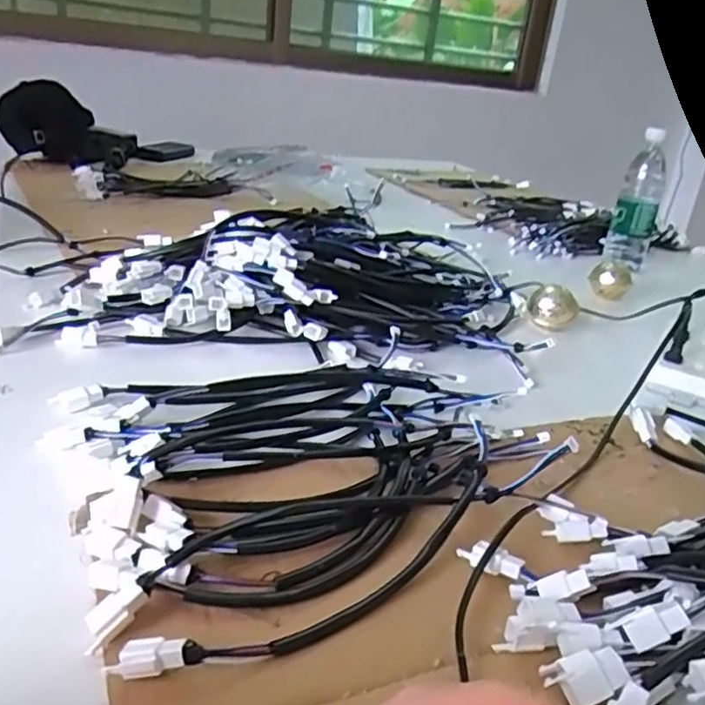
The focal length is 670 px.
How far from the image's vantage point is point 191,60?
2193 mm

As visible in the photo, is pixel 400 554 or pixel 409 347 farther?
pixel 409 347

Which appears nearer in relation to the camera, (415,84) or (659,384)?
(659,384)

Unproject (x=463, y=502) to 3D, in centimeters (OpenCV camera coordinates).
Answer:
(7.4, 10.1, 44.7)

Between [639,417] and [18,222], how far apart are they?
0.814m

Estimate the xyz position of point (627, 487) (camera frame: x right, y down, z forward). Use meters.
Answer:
(0.213, 0.105, 0.518)

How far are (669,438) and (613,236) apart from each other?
0.644m

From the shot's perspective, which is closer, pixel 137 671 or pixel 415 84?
pixel 137 671

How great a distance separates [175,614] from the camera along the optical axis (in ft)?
1.166

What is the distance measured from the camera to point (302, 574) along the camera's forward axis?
38.9 cm

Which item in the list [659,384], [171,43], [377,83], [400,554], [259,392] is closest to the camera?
[400,554]

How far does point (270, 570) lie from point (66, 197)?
101.4 centimetres

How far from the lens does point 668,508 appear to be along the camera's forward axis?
0.491 meters

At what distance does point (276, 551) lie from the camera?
40.3 centimetres

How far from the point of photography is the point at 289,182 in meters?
1.429

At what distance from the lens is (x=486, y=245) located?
4.037 feet

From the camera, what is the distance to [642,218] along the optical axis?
1.109m

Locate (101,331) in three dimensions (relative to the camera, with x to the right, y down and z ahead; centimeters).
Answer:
(-25.3, -2.2, 67.0)

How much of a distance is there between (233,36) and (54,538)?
2.298 m

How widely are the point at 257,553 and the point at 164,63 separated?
211.5 centimetres

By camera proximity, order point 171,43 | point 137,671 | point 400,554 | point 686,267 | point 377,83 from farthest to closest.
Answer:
point 377,83, point 171,43, point 686,267, point 400,554, point 137,671

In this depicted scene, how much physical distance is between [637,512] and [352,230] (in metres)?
0.517

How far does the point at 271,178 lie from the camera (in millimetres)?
1440
